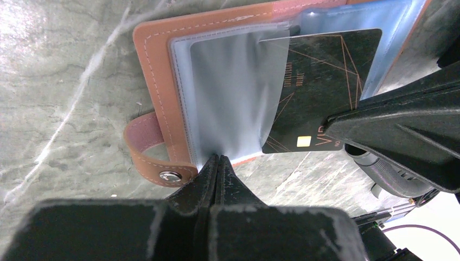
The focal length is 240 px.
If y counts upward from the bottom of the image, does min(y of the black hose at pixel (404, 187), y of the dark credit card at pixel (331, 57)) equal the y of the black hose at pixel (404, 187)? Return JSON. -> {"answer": "yes"}
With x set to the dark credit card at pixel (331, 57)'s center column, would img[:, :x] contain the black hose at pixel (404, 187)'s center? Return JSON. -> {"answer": "no"}
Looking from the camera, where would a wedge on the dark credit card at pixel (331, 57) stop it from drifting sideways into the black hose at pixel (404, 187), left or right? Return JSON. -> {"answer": "right"}
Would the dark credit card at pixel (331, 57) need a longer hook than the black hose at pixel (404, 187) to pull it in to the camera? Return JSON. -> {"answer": "no"}
